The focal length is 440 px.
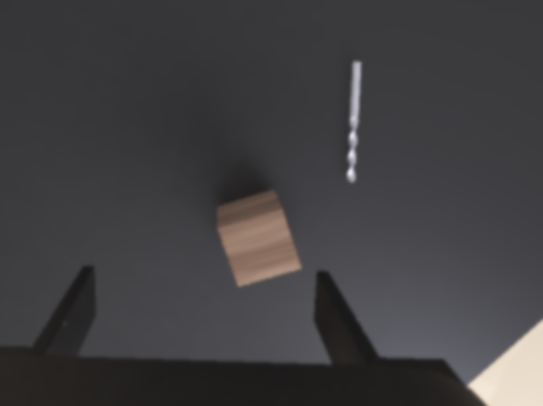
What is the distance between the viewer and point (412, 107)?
205mm

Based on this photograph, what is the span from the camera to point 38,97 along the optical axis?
18.3cm

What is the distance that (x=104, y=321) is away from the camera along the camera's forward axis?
0.724 ft

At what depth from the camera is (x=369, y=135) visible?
20.7 centimetres

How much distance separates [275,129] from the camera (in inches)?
7.90

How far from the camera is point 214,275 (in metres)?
0.219

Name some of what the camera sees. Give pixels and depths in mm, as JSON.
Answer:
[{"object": "cube", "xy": [257, 239], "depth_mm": 186}]

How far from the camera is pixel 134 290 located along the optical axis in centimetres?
21.7
